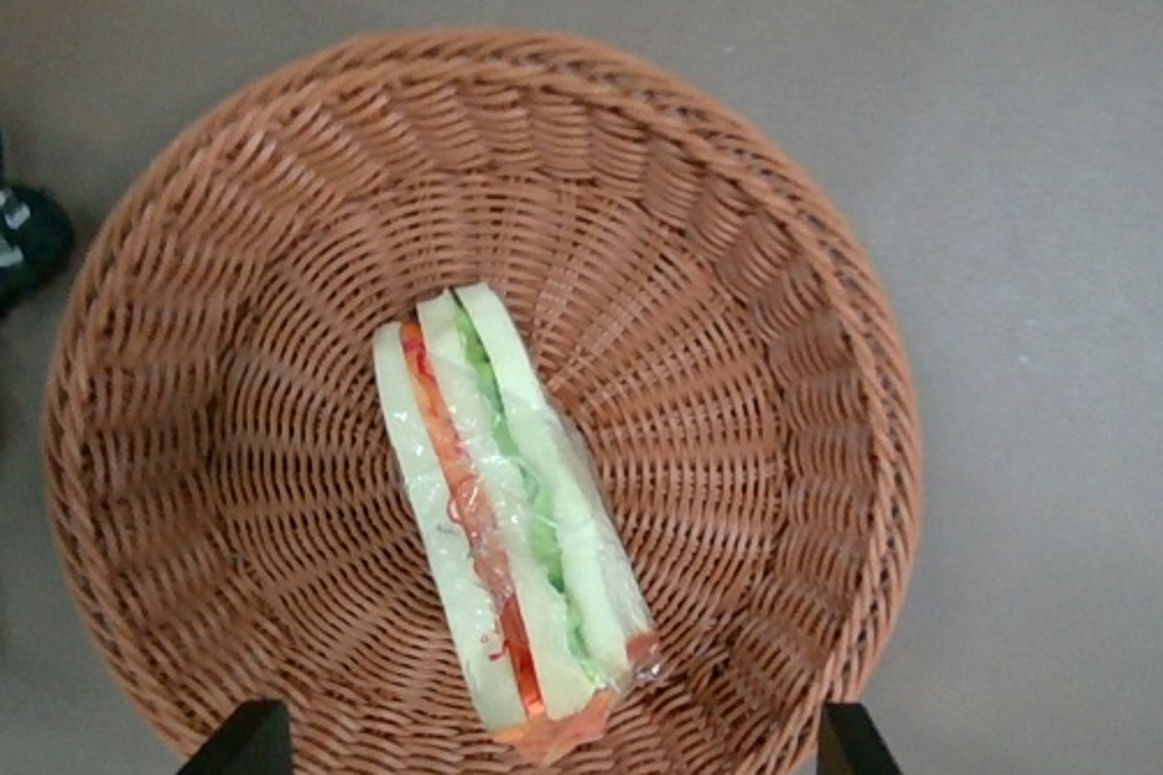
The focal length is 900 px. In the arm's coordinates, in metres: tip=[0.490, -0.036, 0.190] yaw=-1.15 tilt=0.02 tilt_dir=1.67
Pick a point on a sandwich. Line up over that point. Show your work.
Sandwich: at (512, 517)
Spot straight below the gripper: (588, 570)
Offset right in the image: about -0.022 m
Offset up in the image: about 0.014 m
Image right, in the arm's axes = (cos(yaw), sin(yaw)) = (cos(-1.15), sin(-1.15)) = (0.408, -0.913)
Image up, in the arm's axes = (-sin(yaw), cos(yaw)) = (0.913, 0.408)
Move = offset right * image right + offset up * image up = -0.022 * (0.408, -0.913) + 0.014 * (0.913, 0.408) = (0.004, 0.026) m
Target = tip + move = (0.490, -0.036) + (0.004, 0.026) = (0.494, -0.010) m
Distance to move = sqrt(0.004^2 + 0.026^2) = 0.026 m
Lined up already (within 0.02 m)? 0.026 >= 0.02, so no
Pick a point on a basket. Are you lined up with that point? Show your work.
Basket: at (230, 325)
Spot straight below the gripper: (588, 570)
Offset right in the image: about -0.136 m
Offset up in the image: about 0.066 m
Image right, in the arm's axes = (cos(yaw), sin(yaw)) = (cos(-1.15), sin(-1.15)) = (0.408, -0.913)
Image up, in the arm's axes = (-sin(yaw), cos(yaw)) = (0.913, 0.408)
Move = offset right * image right + offset up * image up = -0.136 * (0.408, -0.913) + 0.066 * (0.913, 0.408) = (0.005, 0.151) m
Target = tip + move = (0.490, -0.036) + (0.005, 0.151) = (0.495, 0.115) m
Distance to move = sqrt(0.005^2 + 0.151^2) = 0.151 m
Lined up (within 0.02 m)? 0.151 >= 0.02, so no
